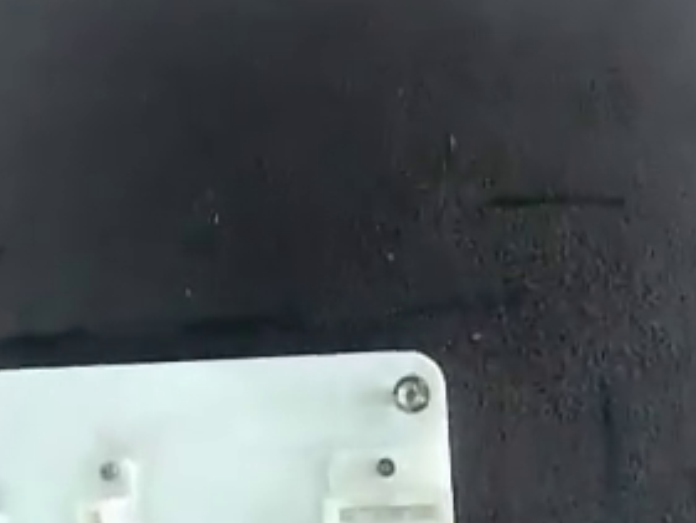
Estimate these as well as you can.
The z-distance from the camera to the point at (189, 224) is 16.0 centimetres.
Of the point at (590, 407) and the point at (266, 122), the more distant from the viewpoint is the point at (266, 122).
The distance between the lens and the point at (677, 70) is 17.1 centimetres.
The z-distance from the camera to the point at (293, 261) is 15.4 centimetres.
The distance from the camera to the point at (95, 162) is 17.1 centimetres.
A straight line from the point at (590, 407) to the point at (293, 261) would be 9.7 centimetres long.
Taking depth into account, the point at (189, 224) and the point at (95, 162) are 4.9 centimetres apart.
